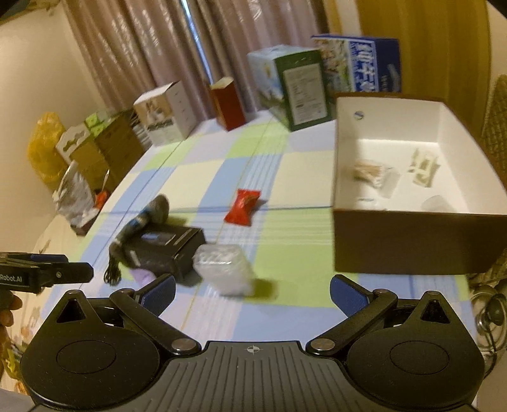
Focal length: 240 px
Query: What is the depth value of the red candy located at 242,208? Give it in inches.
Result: Somewhere near 15.5 inches.
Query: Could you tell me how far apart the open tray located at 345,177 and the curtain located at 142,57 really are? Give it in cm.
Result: Straight line: 165.6 centimetres.
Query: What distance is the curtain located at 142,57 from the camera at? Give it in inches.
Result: The curtain located at 142,57 sits about 49.4 inches away.
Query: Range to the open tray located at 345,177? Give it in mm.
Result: Somewhere near 402 millimetres.
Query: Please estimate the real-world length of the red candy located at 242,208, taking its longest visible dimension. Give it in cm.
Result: 6.5 centimetres, roughly.
